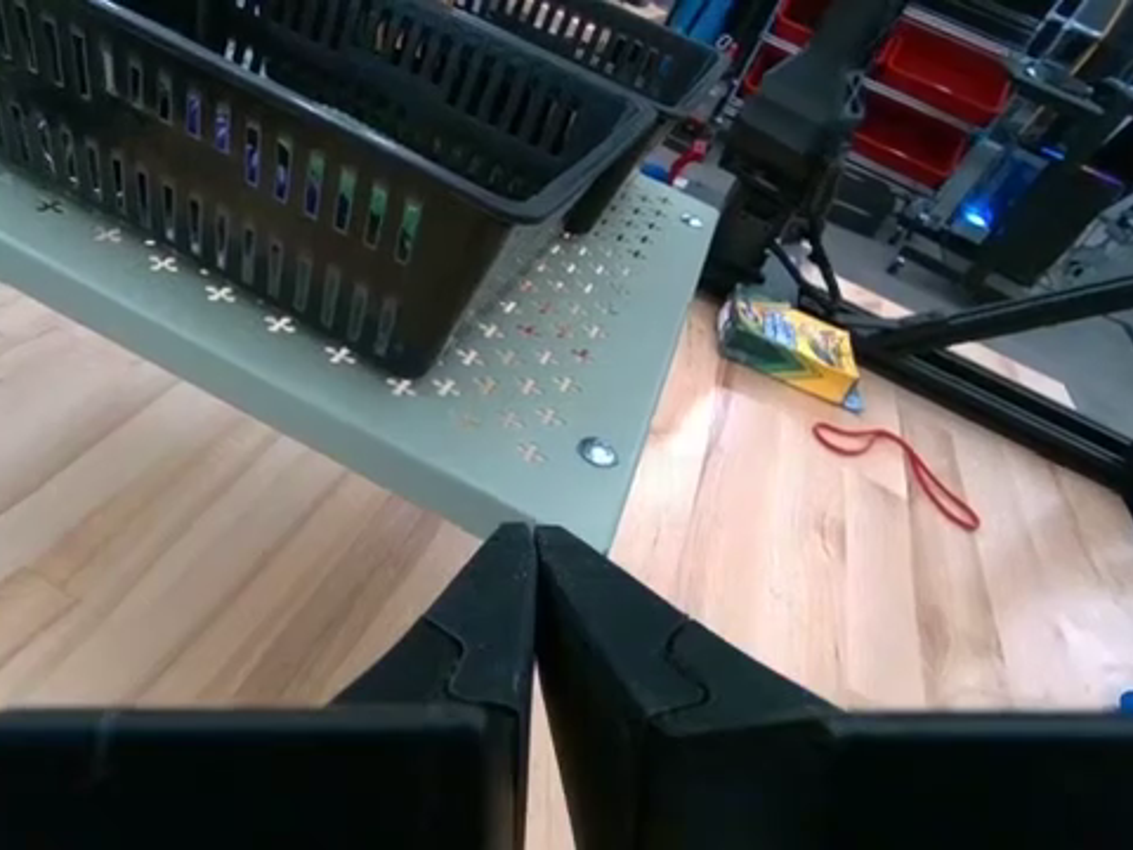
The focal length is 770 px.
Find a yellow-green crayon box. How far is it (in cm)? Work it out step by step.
Location: (777, 341)
Edges: (721, 315), (858, 374)
Apparent size = sqrt((858 - 721)^2 + (374 - 315)^2) = 149 px
Physical size ≈ 10.7 cm
Distance = focal length * physical size / apparent size = 770 * 10.7 / 149 = 55.3 cm
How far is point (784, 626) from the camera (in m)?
0.38
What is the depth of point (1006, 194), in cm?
339.3
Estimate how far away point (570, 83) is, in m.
0.21
